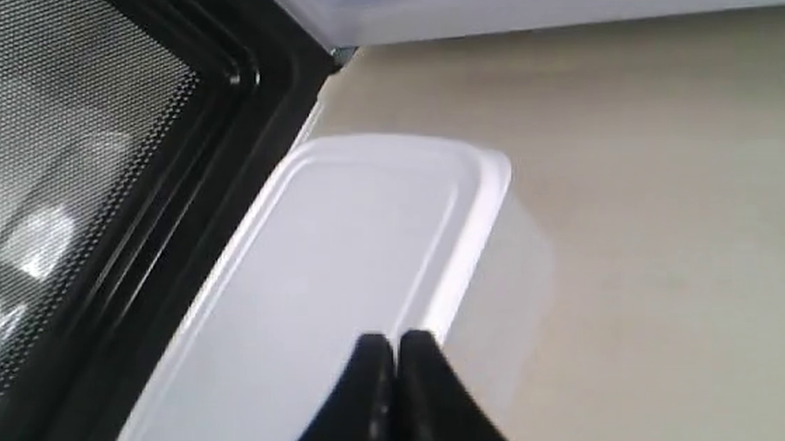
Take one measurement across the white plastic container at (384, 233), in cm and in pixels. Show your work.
Physical size ≈ 17.8 cm
Opposite edges: (144, 389), (533, 223)
Size in pixels = sqrt((533 - 144)^2 + (389 - 223)^2) = 423 px
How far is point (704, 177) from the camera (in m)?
0.263
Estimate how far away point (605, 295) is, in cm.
26.1
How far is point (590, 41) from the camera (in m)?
0.347
